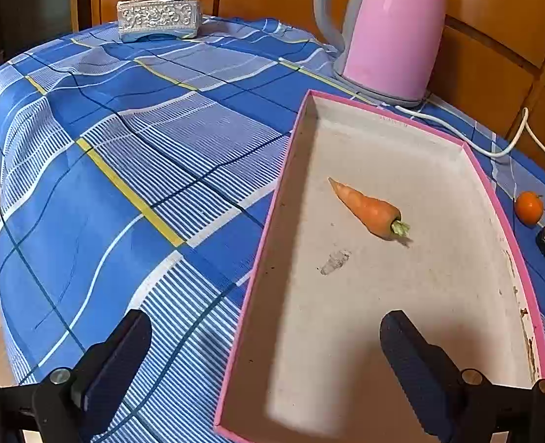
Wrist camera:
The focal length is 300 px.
pink kettle position in the image: [391, 20]
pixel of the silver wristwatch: no silver wristwatch in this image
the surface at [276, 29] depth: 0.572 m
silver tissue box position in the image: [159, 13]
